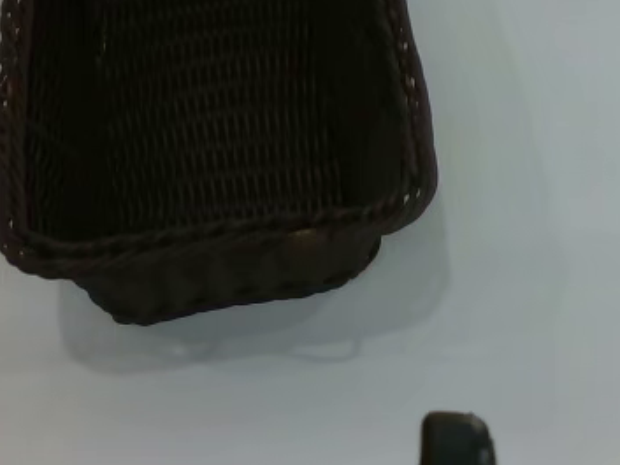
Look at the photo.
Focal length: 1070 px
> Need depth of the point at x=223, y=209 from the camera. Use a full sentence.
The estimated depth of the point at x=223, y=209 from the camera is 550mm.
> Determine the distance from the point at x=598, y=439 to the point at x=371, y=297. Use a full sentence.
In the real scene, the point at x=598, y=439 and the point at x=371, y=297 are separated by 125mm, point to point.
> Could you estimate how much farther the point at x=557, y=64 is from the camera than the point at x=598, y=439? Use a full sentence.
From the viewpoint, the point at x=557, y=64 is farther than the point at x=598, y=439 by approximately 112mm.
> Nearer to camera: the point at x=260, y=241, or the point at x=441, y=188? Use a full sentence.
Of the point at x=260, y=241 and the point at x=441, y=188, the lower depth value goes to the point at x=260, y=241.
> What distance separates the point at x=371, y=297 from the camera? Tell me briefly.
From the lens, the point at x=371, y=297 is about 530mm away.
> Range to the point at x=585, y=360? Use a full sentence.
The distance between the camera and the point at x=585, y=360 comes out to 503mm.
> How far is the point at x=585, y=360 located from the point at x=441, y=188? Use a full sentence.
The distance separating the point at x=585, y=360 and the point at x=441, y=188 is roughly 117mm.
